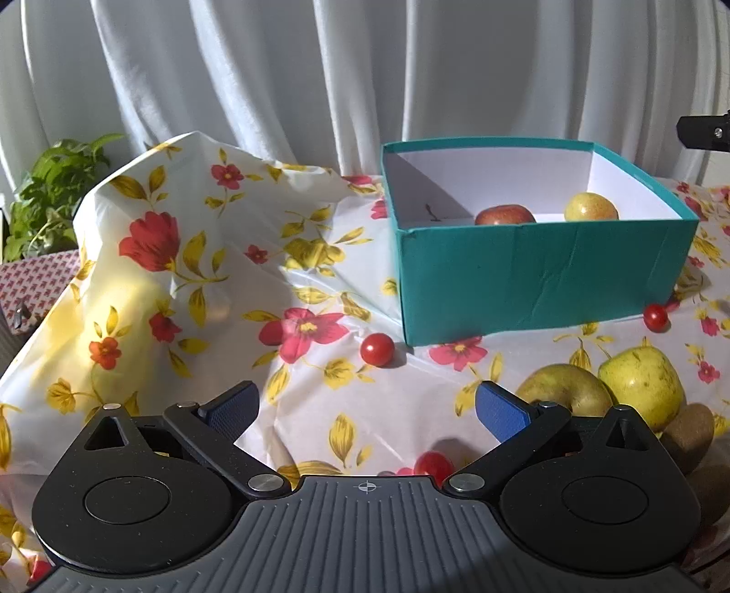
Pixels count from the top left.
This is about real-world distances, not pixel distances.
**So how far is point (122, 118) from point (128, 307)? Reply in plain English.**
It's about 0.469 metres.

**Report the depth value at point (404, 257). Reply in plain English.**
Around 0.219 metres.

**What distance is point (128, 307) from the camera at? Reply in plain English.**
0.249 metres, roughly.

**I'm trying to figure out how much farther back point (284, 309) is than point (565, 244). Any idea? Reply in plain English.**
Point (284, 309) is 0.125 metres farther back.

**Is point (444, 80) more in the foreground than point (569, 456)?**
No.

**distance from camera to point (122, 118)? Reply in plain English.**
About 0.447 metres.

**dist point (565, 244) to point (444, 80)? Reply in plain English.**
My estimate is 0.372 metres.

